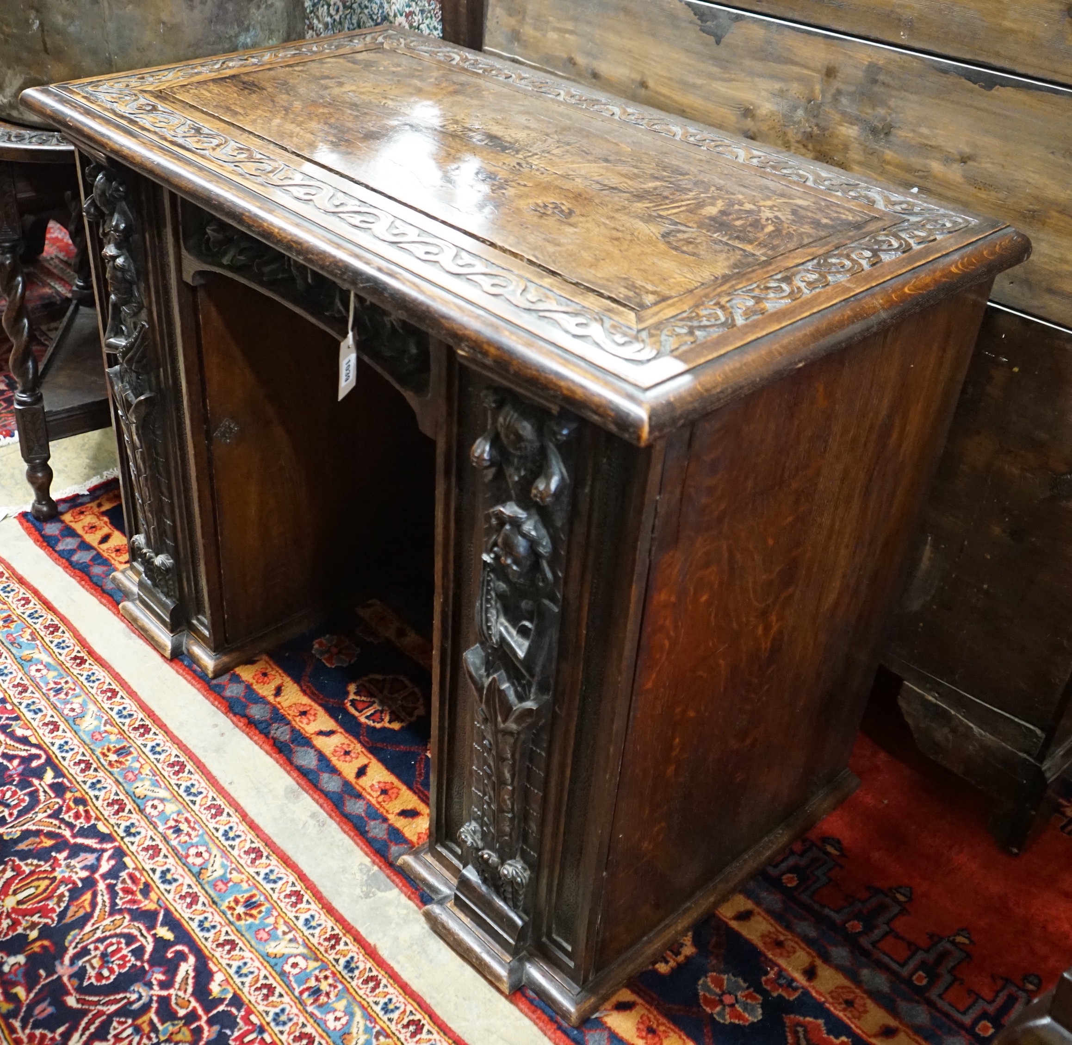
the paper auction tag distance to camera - 2.11m
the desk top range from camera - 2.04m
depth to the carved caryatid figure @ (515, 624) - 2.03m
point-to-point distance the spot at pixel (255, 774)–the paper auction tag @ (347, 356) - 0.72m
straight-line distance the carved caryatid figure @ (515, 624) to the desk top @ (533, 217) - 0.46m
